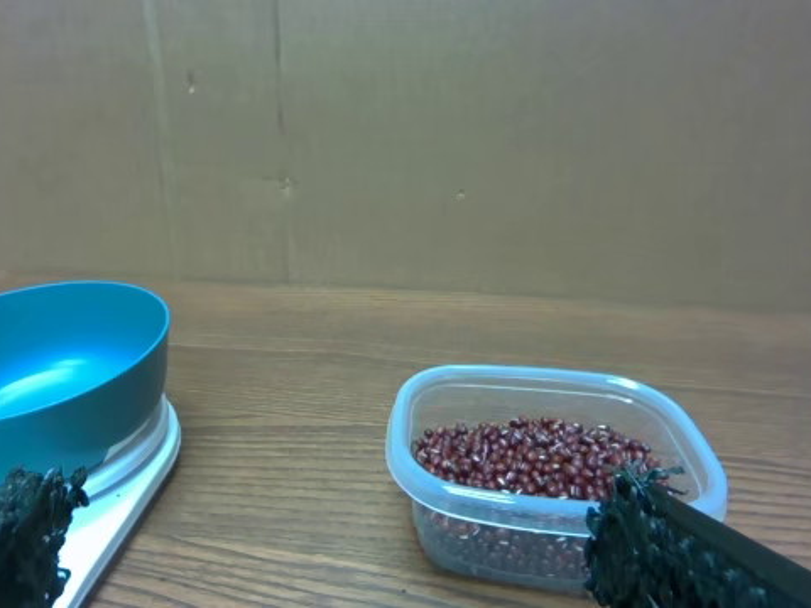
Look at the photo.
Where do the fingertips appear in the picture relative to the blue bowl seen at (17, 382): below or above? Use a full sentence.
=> The fingertips appear below the blue bowl seen at (17, 382) in the picture.
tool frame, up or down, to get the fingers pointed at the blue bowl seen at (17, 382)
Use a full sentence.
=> For pointing at the blue bowl seen at (17, 382), the required vertical shift in the gripper's own frame is down.
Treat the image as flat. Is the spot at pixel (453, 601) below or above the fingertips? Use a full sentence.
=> In the image, the spot at pixel (453, 601) is below the fingertips.
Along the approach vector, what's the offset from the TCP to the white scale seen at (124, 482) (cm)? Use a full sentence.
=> Ignoring sideways offset, the white scale is ahead of the fingertips along the tool axis by 17.7 cm.
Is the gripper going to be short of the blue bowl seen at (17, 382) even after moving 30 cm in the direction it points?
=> no
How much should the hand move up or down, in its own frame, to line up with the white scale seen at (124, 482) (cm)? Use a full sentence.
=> The up/down move of the end effector in its own frame that lines it up with the white scale seen at (124, 482) is 16.1 cm down.
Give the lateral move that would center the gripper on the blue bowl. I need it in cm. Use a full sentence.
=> The lateral offset of the blue bowl from the gripper fingertips is 22.8 cm to the left.
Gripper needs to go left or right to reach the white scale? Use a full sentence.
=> The white scale lies to the gripper's left.
